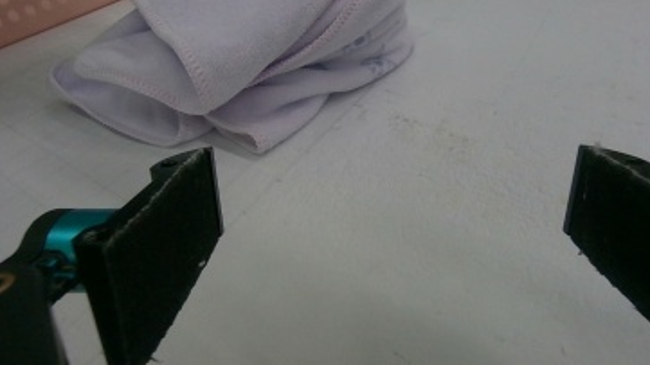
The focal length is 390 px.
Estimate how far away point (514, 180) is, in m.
0.18
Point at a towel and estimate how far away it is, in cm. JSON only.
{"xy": [240, 33], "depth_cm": 18.5}
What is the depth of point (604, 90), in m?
0.22
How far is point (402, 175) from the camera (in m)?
0.19
